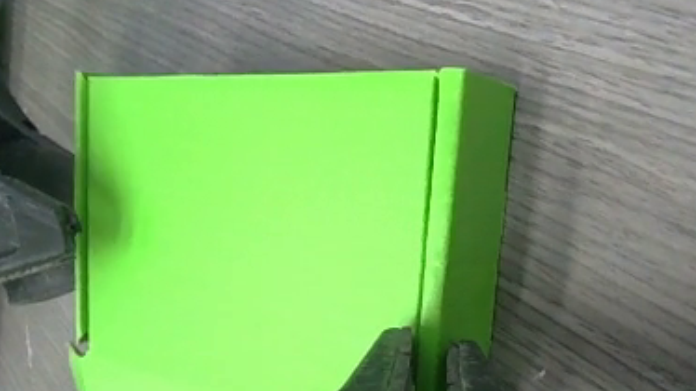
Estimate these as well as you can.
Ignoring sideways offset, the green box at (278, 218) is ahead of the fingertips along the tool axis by 1.3 inches.
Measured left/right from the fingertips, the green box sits 1.4 inches left.
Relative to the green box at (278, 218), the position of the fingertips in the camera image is lower.
